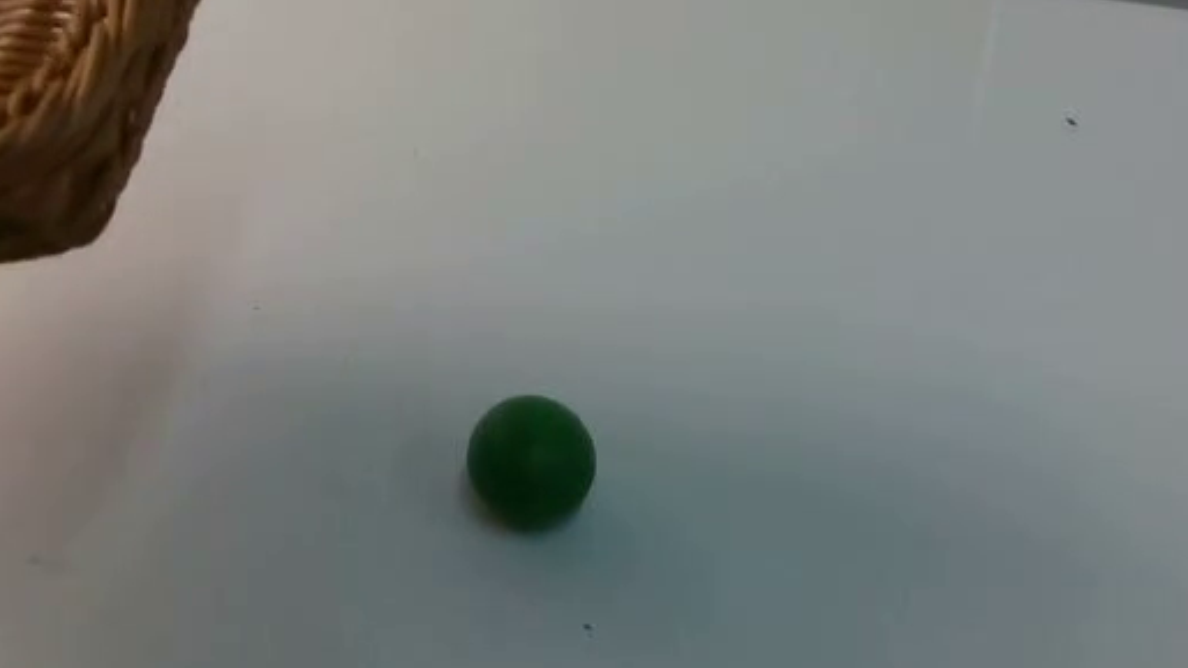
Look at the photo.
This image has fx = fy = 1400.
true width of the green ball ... 4.5 cm
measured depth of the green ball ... 47.3 cm
